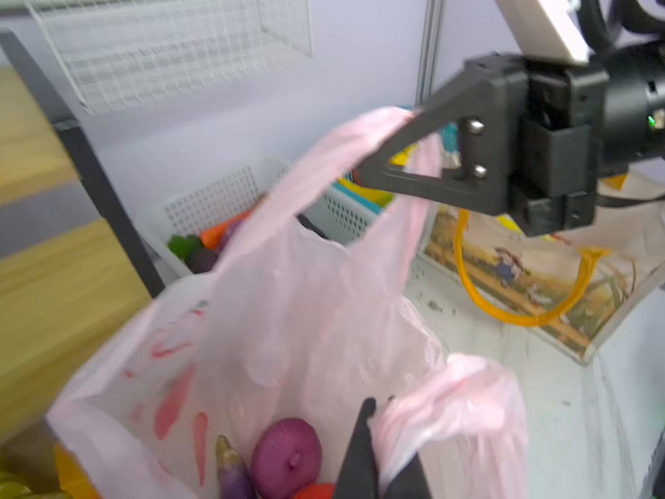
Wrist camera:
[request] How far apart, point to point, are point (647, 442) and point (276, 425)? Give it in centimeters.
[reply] 46.7 centimetres.
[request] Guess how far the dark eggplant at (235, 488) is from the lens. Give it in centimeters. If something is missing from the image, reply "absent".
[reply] 33.6 centimetres.
